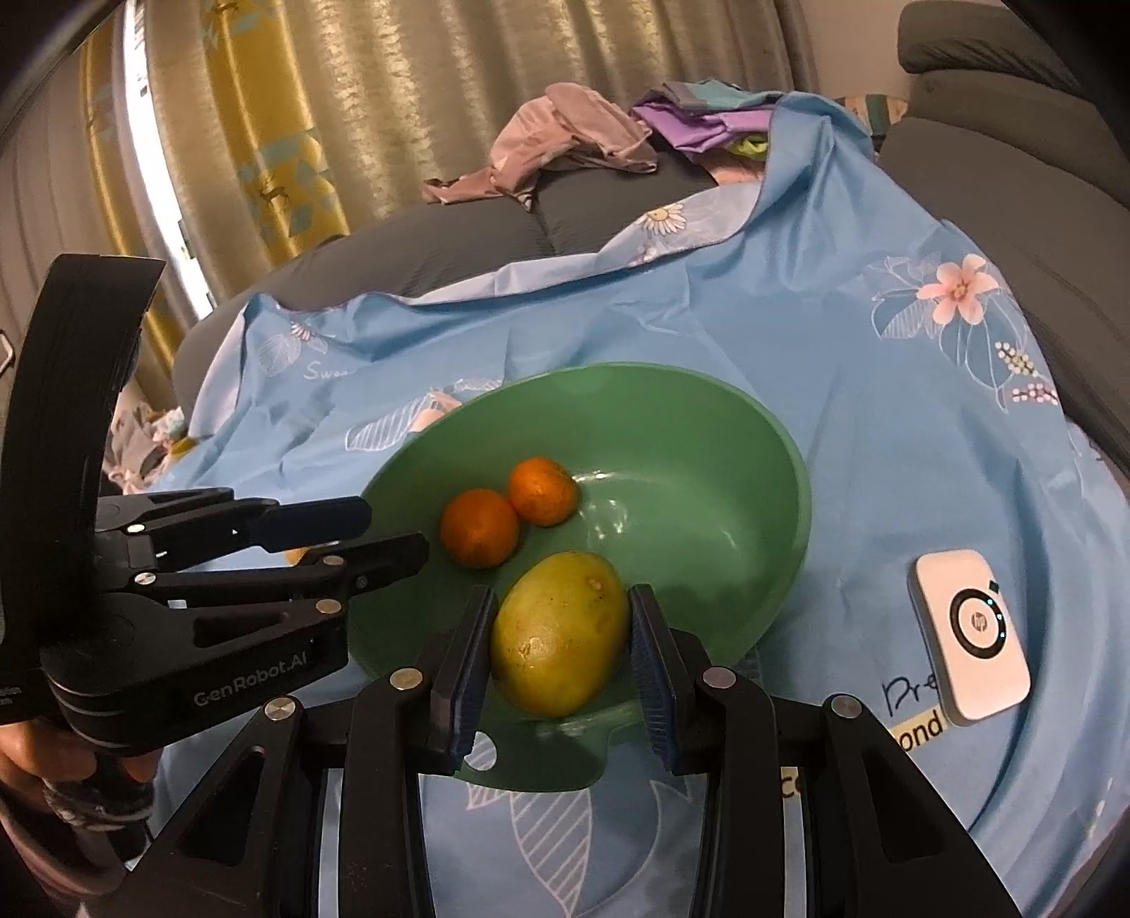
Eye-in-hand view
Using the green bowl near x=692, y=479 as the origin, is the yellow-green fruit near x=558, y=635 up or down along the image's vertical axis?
down
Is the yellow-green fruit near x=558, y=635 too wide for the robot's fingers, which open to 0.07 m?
Nope
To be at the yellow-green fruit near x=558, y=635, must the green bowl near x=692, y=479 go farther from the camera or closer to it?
closer
